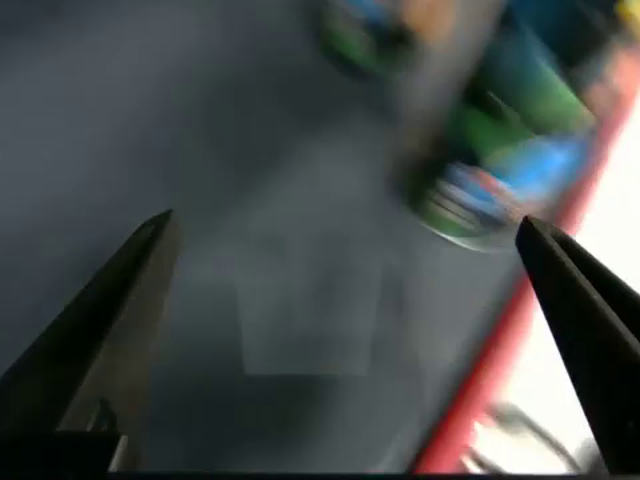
How far away does the point at x=611, y=34 sit from the point where this was shot?
=> 13.0 centimeters
For the point at x=38, y=34 and the point at x=320, y=304, how much farther from the camera is the first?
=> 5.3 centimeters
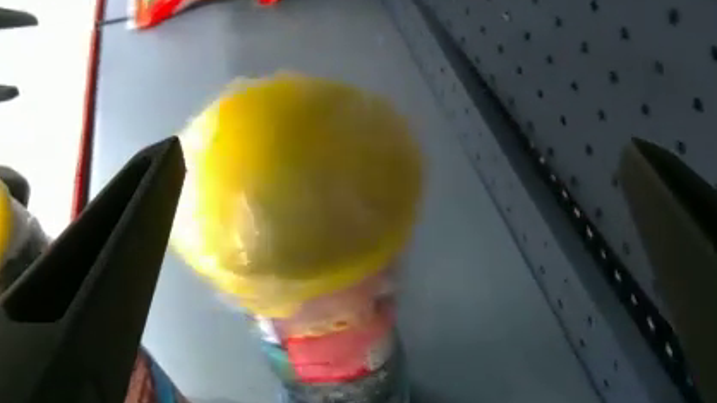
How far away does the point at x=524, y=381 sit from the point where this was shot?
=> 32.1 centimeters
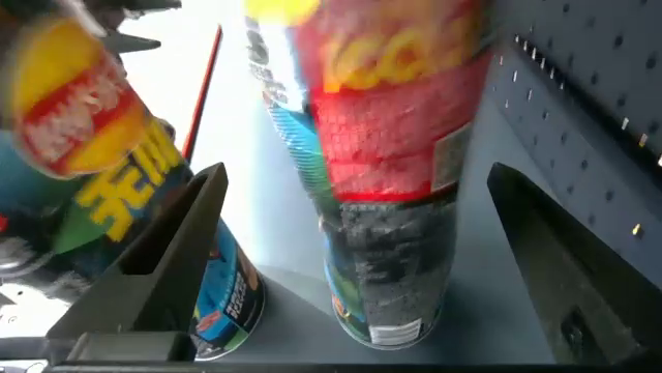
How far away does the point at x=396, y=321 sit from the point where this was shot?
=> 14.9 centimeters
